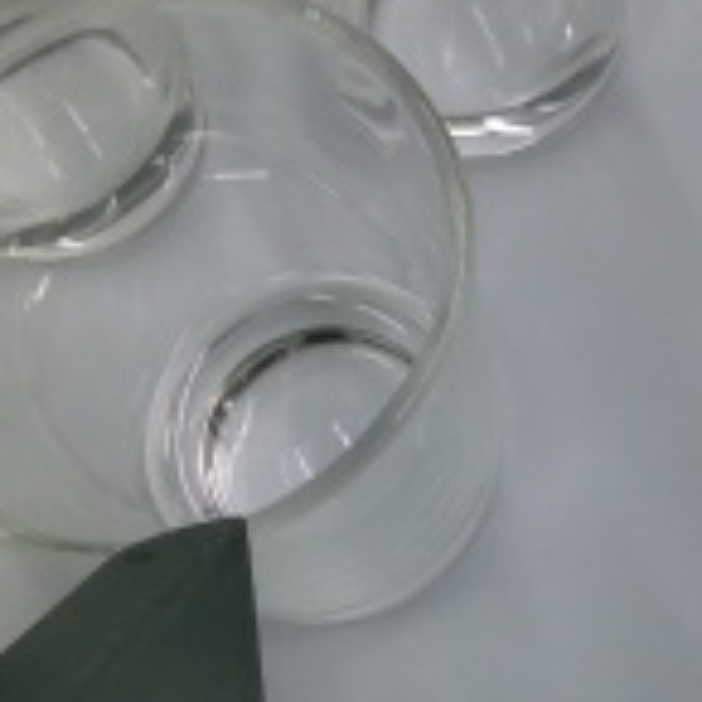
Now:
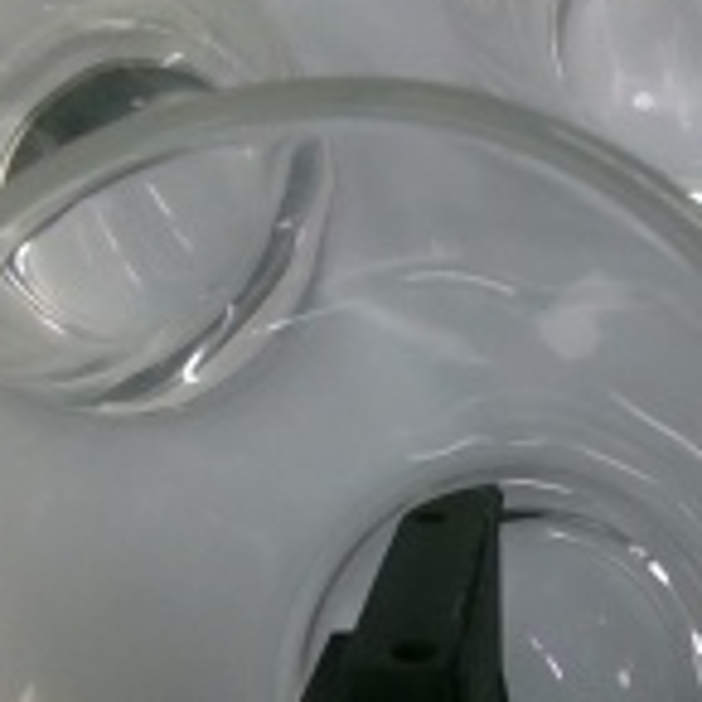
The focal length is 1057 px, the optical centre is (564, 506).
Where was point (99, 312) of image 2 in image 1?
[23, 189]
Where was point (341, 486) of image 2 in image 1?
[200, 315]
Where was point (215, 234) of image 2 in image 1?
[117, 138]
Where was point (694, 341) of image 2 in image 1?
[452, 225]
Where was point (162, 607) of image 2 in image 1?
[62, 395]
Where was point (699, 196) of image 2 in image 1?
[456, 131]
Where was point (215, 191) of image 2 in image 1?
[118, 107]
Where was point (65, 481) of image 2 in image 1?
out of view
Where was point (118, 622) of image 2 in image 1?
[28, 404]
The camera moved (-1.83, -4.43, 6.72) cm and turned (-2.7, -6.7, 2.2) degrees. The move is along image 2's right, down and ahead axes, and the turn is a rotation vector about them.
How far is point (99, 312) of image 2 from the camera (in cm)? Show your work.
Same point in image 1: (23, 189)
Lens distortion: small
Without the rotation = (23, 189) rotated by (2.7, 6.7, -2.2) degrees = (152, 170)
Disparity in y = 170 - 312 = -142 px
Pixels from centre = 170 - 506 = -336 px
Depth = (focal length · move down - pixels from centre · move ahead) / disparity = (1057 · (-4.43) - (-336) · 6.72) / (-142) = (-4682.51 - (-2257.92)) / (-142) = -2424.59 / (-142) = 17.1 cm
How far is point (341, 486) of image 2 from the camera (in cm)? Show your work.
Same point in image 1: (200, 315)
Lens distortion: small
Without the rotation = (200, 315) rotated by (2.7, 6.7, -2.2) degrees = (323, 282)
Disparity in y = 282 - 486 = -204 px
Pixels from centre = 282 - 506 = -224 px
Depth = (focal length · move down - pixels from centre · move ahead) / disparity = (1057 · (-4.43) - (-224) · 6.72) / (-204) = (-4682.51 - (-1505.28)) / (-204) = -3177.23 / (-204) = 15.6 cm
